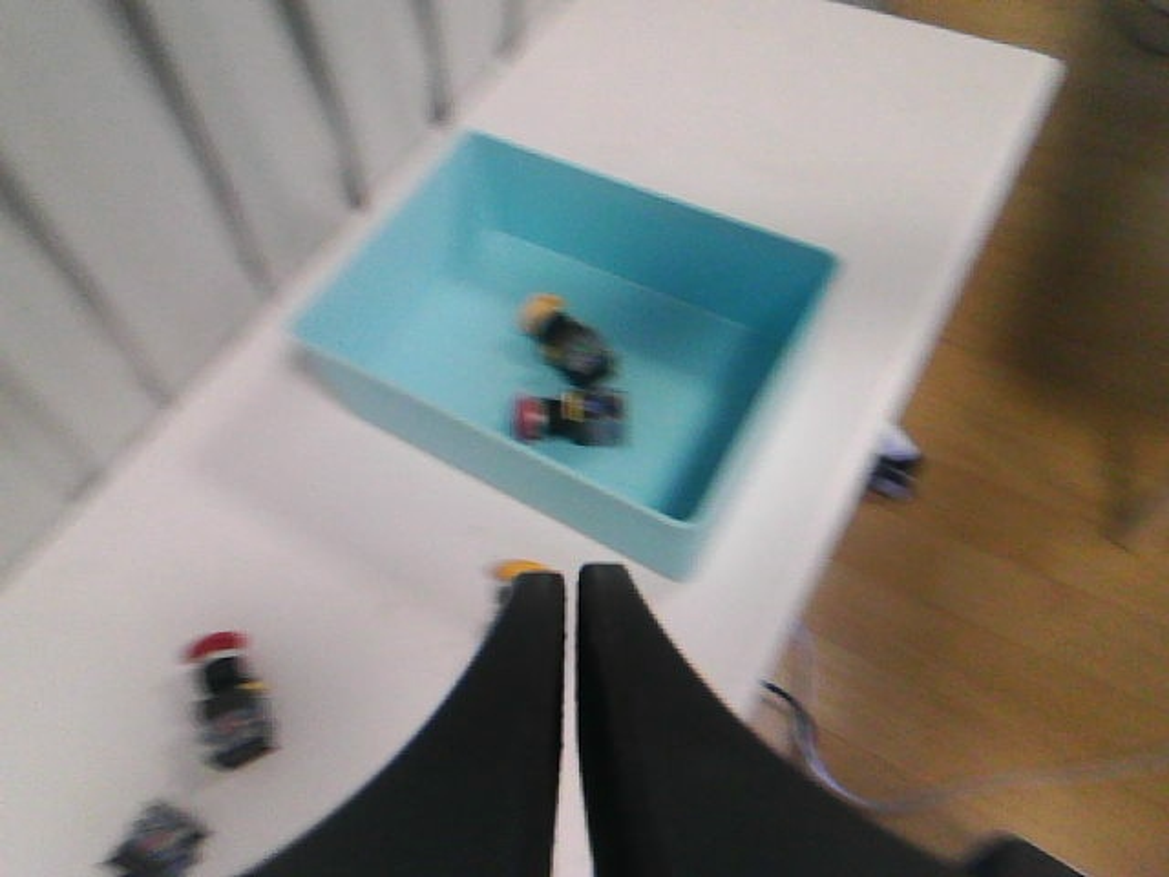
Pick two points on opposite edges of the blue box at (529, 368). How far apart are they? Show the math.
Actual size ≈ 24.3 cm
Edge pixels: (478, 476), (619, 181)
Size in the image = sqrt((619 - 478)^2 + (476 - 181)^2) = 327 px
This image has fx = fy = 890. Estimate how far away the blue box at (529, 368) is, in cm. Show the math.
Distance = focal length * actual size / size in the image = 890 * 24.3 / 327 = 66.1 cm
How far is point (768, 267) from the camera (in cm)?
64.9
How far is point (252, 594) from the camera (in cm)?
61.6
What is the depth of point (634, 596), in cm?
10.3
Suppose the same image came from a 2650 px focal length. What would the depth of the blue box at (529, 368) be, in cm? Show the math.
Distance = focal length * actual size / size in the image = 2650 * 24.3 / 327 = 196.9 cm
